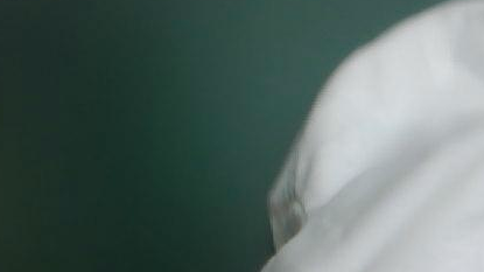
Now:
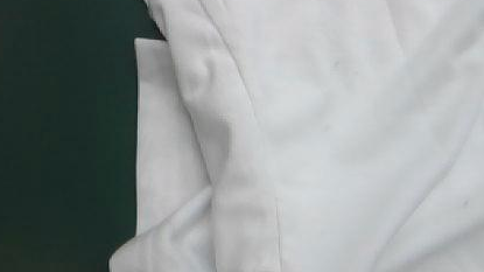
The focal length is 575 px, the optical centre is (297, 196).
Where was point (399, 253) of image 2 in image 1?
out of view
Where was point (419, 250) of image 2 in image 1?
out of view
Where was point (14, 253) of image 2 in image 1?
out of view
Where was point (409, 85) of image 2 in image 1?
out of view
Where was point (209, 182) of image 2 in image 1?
out of view
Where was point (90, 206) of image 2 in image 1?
out of view
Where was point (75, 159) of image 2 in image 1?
out of view
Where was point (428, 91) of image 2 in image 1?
out of view
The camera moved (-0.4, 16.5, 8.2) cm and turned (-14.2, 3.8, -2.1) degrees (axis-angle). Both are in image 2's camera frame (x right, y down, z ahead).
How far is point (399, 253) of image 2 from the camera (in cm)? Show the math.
Same point in image 1: out of view, so can't triangulate
Depth ~ 29.7 cm
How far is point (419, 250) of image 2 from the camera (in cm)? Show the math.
Same point in image 1: out of view, so can't triangulate
Depth ~ 29.8 cm
